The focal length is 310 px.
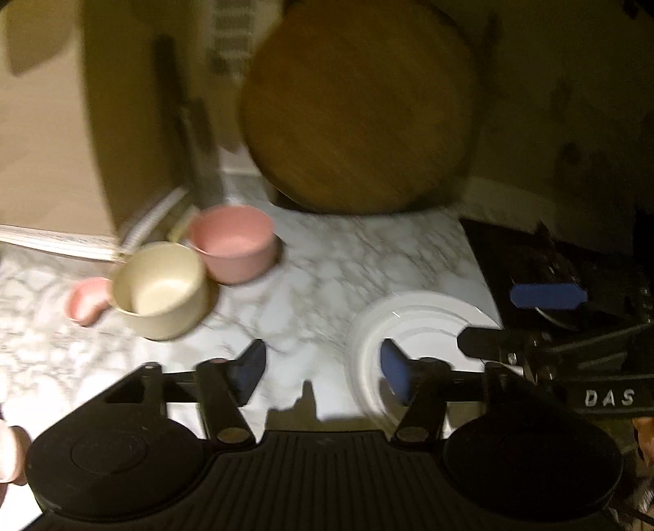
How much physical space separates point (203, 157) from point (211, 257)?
0.207 meters

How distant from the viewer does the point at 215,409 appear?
0.229ft

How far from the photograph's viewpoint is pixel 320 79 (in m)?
0.349

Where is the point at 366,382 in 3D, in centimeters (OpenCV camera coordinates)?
(4.0, 10.5, 27.5)

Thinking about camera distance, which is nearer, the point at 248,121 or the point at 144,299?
the point at 144,299

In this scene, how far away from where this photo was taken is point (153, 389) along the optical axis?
0.074m

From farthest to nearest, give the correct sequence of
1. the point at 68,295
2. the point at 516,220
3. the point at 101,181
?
the point at 516,220
the point at 68,295
the point at 101,181

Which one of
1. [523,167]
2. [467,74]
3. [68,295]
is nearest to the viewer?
[68,295]

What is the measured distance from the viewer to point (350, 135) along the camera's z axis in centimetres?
41.5

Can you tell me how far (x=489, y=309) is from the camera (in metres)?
0.392

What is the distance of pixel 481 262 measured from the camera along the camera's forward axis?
466 millimetres

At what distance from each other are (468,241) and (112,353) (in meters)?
0.576

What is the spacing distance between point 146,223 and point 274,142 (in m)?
0.212

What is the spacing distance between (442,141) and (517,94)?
10.34 inches

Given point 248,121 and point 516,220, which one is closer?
point 248,121

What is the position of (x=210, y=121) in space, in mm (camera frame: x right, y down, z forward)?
(-187, -247, 438)

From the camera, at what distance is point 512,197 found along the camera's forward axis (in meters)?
0.620

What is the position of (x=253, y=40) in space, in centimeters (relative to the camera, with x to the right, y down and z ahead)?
(-10.6, -34.5, 35.3)

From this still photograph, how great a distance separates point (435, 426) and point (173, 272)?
363mm

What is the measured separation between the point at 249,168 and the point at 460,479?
531 mm

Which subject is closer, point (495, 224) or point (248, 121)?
point (248, 121)

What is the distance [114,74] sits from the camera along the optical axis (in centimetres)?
22.5

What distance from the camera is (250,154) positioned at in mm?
413
